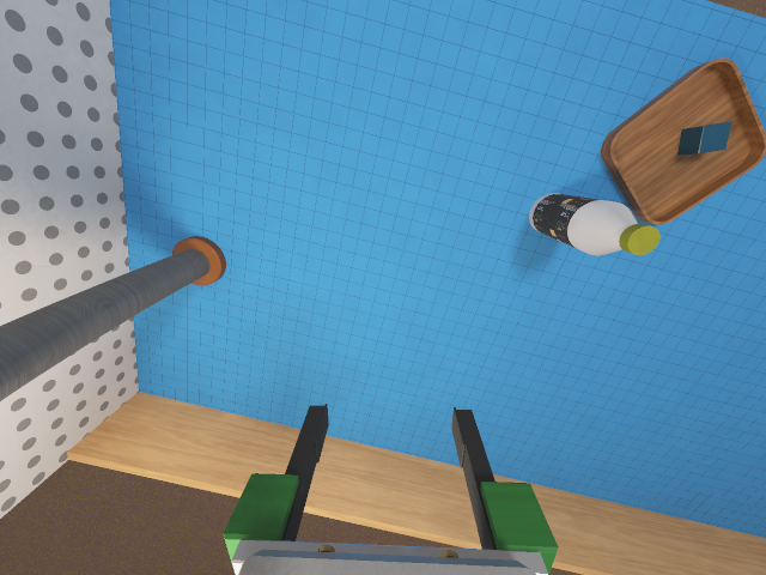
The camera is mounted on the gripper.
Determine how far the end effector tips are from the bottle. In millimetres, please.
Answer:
Around 337mm, I'd say.
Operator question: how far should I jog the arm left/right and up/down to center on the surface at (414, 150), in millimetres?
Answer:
33mm right and 150mm up should do it.
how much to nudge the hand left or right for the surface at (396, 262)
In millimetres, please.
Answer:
From here, 8mm right.
